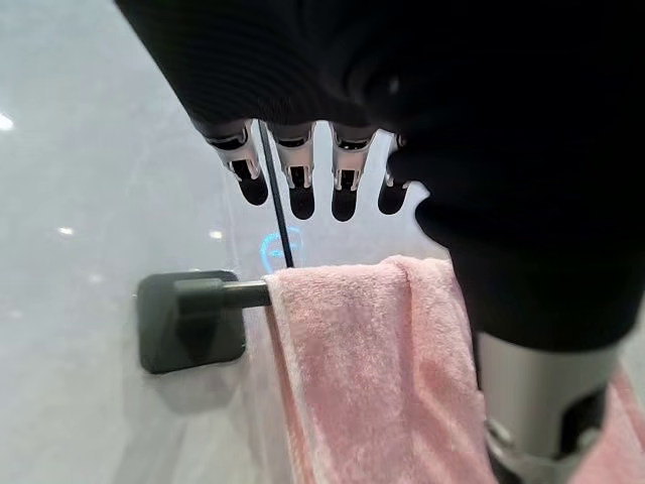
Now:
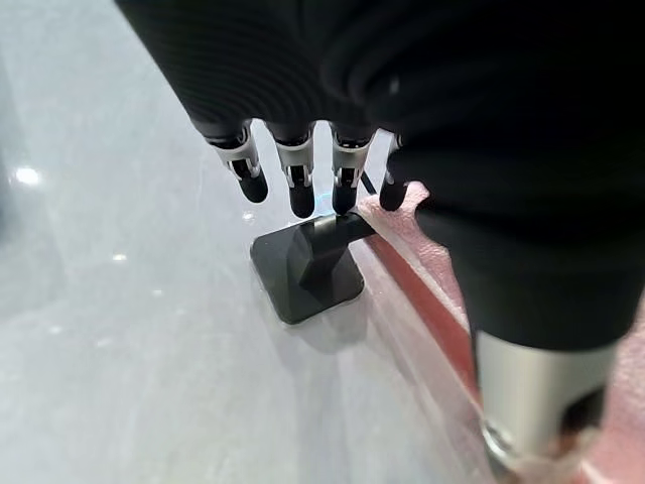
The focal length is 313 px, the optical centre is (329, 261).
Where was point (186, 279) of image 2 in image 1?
[57, 299]
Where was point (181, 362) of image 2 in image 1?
[13, 387]
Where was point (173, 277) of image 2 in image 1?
[44, 293]
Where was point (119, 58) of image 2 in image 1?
[88, 69]
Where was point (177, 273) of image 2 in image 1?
[50, 290]
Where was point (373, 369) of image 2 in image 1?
[222, 442]
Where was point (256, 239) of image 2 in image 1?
[149, 276]
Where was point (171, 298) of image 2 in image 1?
[31, 315]
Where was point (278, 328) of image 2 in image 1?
[135, 374]
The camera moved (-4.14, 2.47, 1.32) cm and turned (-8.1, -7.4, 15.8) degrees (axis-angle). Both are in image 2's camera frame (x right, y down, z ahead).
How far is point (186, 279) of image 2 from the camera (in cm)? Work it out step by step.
Same point in image 1: (57, 299)
Lens distortion: small
Corrected for the turn = (57, 299) rotated by (8.1, 7.4, -15.8) degrees = (137, 313)
Shift in x = 137 - 186 = -49 px
Pixels from centre = 137 - 329 = -192 px
Depth = (focal length * move right - pixels from centre * move ahead) / shift = (313 * (-4.14) - (-192) * 1.32) / (-49) = (-1295.82 - (-253.44)) / (-49) = -1042.38 / (-49) = 21.3 cm
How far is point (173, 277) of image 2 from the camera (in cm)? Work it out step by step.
Same point in image 1: (44, 293)
Lens distortion: small
Corrected for the turn = (44, 293) rotated by (8.1, 7.4, -15.8) degrees = (126, 311)
Shift in x = 126 - 173 = -47 px
Pixels from centre = 126 - 329 = -203 px
Depth = (focal length * move right - pixels from centre * move ahead) / shift = (313 * (-4.14) - (-203) * 1.32) / (-47) = (-1295.82 - (-267.96)) / (-47) = -1027.86 / (-47) = 21.9 cm
